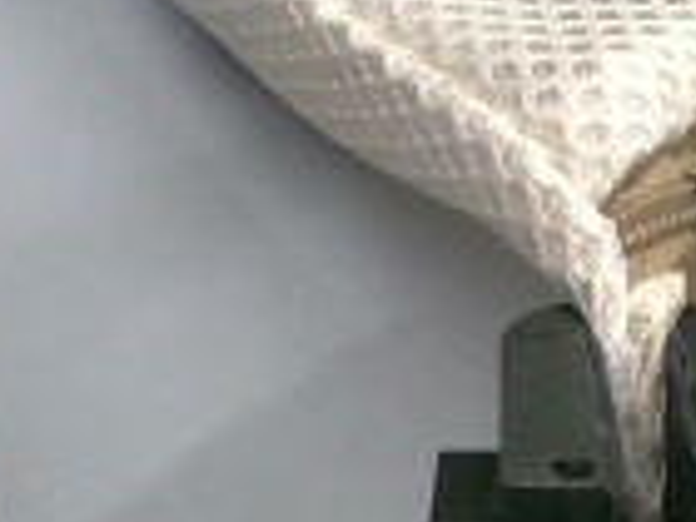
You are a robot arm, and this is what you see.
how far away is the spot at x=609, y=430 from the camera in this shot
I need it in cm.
8 cm
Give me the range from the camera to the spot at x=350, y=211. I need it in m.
0.16 m
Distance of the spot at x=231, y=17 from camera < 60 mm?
no
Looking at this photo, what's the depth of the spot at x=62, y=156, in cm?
17 cm
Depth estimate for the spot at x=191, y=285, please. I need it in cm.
15 cm
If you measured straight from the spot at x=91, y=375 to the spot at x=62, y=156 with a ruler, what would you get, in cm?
4 cm
